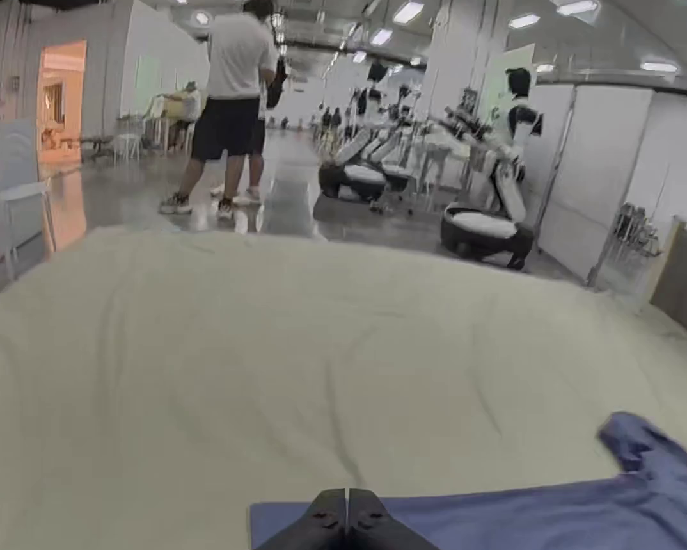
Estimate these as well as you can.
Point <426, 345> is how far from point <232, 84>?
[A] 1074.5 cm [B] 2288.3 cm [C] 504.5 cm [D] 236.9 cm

D

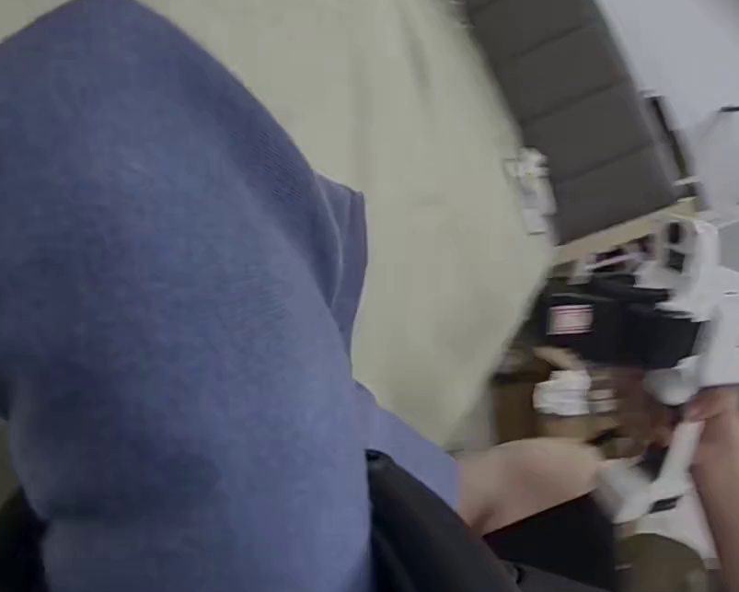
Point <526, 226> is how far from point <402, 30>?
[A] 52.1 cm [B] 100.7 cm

A

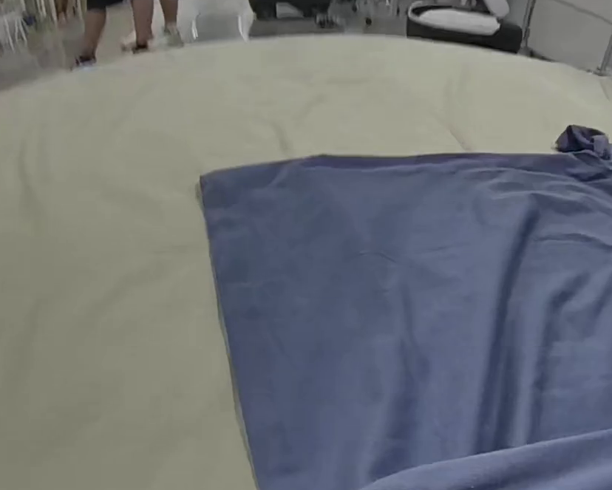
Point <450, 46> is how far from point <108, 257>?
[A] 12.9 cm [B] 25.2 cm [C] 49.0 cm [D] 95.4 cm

D

